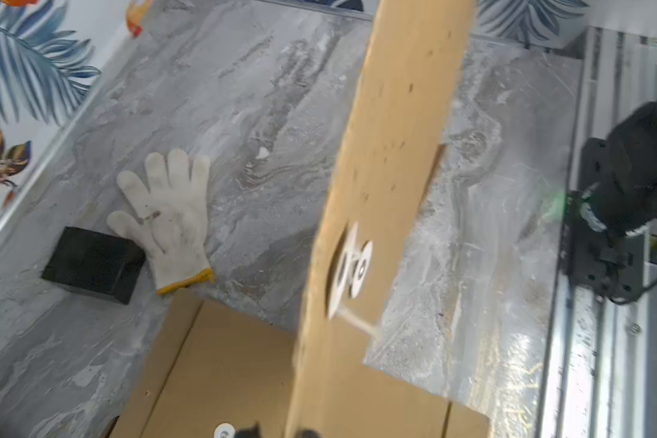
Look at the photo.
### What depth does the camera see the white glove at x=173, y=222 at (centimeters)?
Close to 54.9 centimeters.

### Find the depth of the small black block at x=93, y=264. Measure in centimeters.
The camera is 50.0 centimeters from the small black block at x=93, y=264.

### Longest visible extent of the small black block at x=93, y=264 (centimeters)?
Looks like 11.2 centimeters.

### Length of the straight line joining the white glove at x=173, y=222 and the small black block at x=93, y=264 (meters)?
It comes to 0.110 meters.

